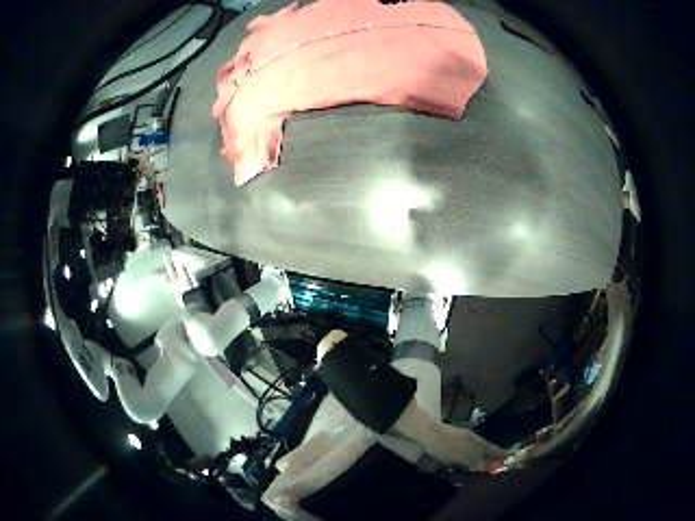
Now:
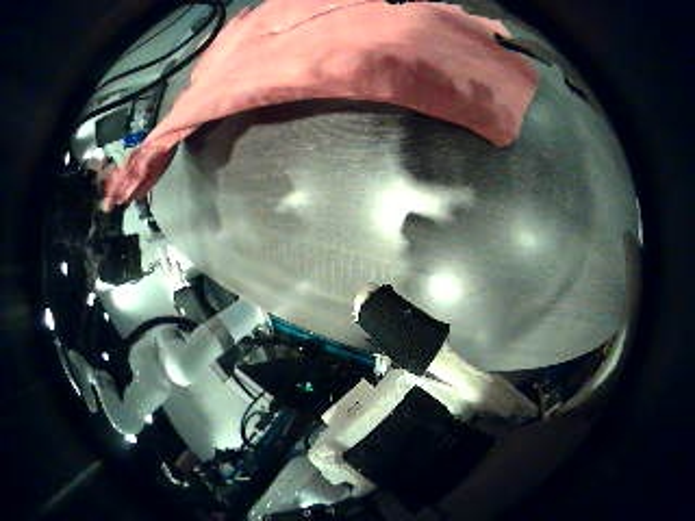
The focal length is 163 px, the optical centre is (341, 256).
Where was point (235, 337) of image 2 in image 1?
[261, 309]
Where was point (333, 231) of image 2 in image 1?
[360, 193]
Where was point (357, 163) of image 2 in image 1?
[374, 153]
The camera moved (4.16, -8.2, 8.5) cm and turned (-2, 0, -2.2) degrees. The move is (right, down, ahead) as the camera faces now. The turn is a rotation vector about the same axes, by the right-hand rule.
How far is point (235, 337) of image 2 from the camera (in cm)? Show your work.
In image 1: (261, 309)
Lens distortion: too large to triangulate
Depth ≈ 36.0 cm
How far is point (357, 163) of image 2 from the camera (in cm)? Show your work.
In image 1: (374, 153)
Lens distortion: too large to triangulate
Depth ≈ 12.7 cm
